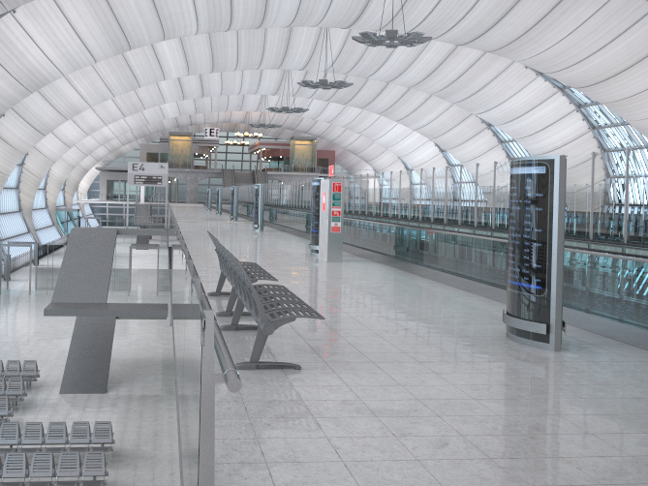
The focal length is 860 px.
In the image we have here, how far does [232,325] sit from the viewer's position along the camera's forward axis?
29.5ft

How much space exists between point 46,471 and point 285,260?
6.80 meters

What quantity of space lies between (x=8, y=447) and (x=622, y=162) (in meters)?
16.2

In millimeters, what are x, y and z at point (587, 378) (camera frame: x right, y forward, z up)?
(2146, 7168, -1097)

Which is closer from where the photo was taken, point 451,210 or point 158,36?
point 451,210

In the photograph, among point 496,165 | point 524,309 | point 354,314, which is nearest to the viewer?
point 524,309

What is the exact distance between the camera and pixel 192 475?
9.91 ft

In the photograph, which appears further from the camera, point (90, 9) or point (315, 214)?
point (90, 9)

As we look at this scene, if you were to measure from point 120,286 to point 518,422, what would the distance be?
1926 inches

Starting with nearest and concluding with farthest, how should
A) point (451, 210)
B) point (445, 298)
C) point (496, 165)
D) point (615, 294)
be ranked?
point (615, 294) < point (445, 298) < point (496, 165) < point (451, 210)

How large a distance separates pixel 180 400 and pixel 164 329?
36.0 meters

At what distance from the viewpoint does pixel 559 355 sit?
321 inches

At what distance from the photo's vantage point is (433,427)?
215 inches

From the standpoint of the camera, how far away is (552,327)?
8.38 meters

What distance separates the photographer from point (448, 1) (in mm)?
47485

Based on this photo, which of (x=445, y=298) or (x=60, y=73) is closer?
(x=445, y=298)

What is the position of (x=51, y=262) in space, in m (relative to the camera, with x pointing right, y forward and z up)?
(-16.53, 51.72, -1.21)

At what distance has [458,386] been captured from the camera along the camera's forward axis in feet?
21.9

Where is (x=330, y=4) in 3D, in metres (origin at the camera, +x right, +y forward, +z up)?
(0.38, 47.65, 13.41)

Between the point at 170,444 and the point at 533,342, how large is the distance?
15.3 m

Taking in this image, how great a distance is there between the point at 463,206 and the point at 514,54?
37779mm

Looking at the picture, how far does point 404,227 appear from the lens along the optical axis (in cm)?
1756

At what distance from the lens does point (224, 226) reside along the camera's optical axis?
3845 cm
